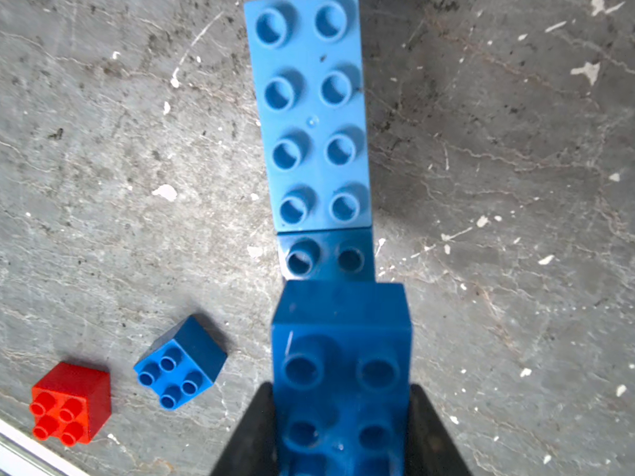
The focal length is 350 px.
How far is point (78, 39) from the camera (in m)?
0.158
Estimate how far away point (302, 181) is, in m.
0.109
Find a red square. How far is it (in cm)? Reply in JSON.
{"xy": [69, 406], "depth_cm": 19.2}
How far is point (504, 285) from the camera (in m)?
0.178
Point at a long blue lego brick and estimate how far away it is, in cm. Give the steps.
Position in the image: (342, 332)
Endpoints: (273, 396), (408, 396)
Apparent size = 408 - 273 = 135 px
Actual size ≈ 3.2 cm
Depth = focal length * actual size / apparent size = 350 * 3.2 / 135 = 8.3 cm
